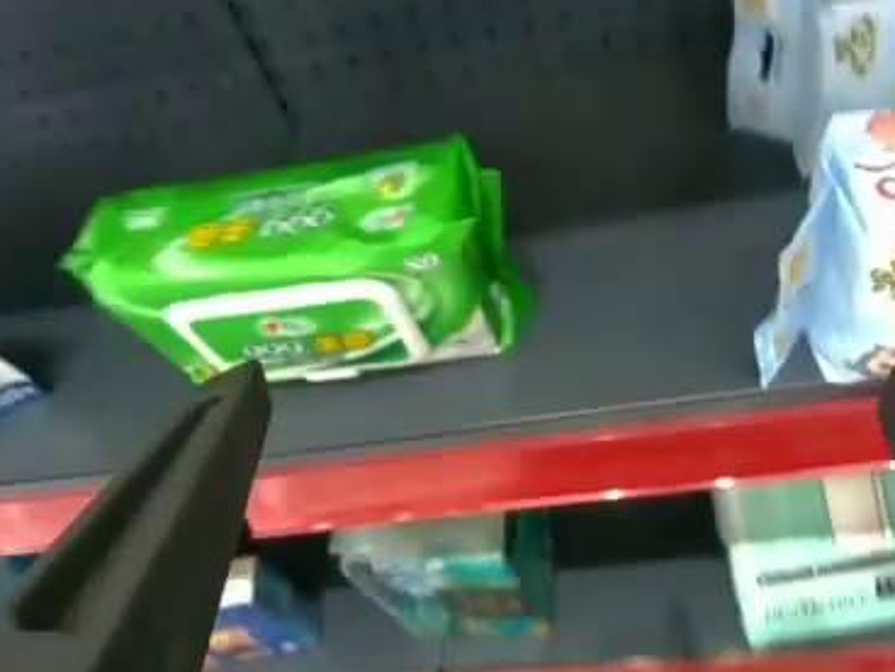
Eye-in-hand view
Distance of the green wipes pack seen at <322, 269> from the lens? The camera is separated from the green wipes pack seen at <322, 269> by 34.8 centimetres.
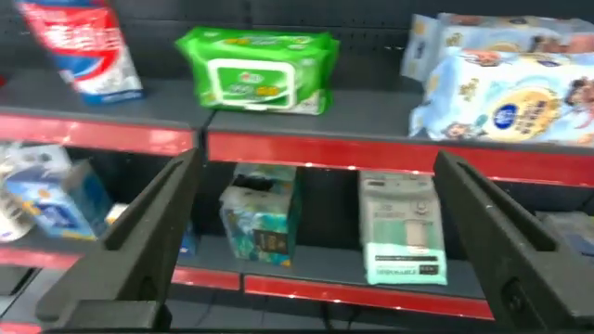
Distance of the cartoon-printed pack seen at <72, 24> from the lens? The camera is separated from the cartoon-printed pack seen at <72, 24> by 39.7 centimetres.
